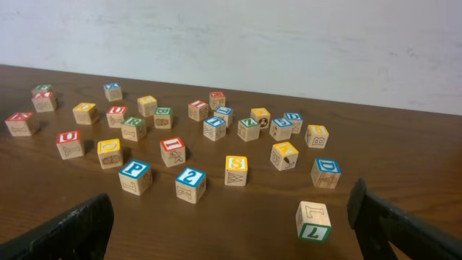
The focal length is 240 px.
1. Tapping the cube at x=312, y=217 on its left side as the camera sees it: will that move the cube at x=312, y=217 away from the yellow block at x=108, y=145?
Yes
2. If the photo were a map with north at the top, would the cube at x=312, y=217 be north of the yellow block at x=108, y=145?
No
3. In top-left-origin pixel coordinates, would checking whether the y of the cube at x=312, y=217 is below the y of the yellow block at x=108, y=145 numerically return true?
No
4. On a slide of this picture viewed from its printed side, which way from the yellow block at x=108, y=145 is the cube at x=312, y=217, left or right?
Right
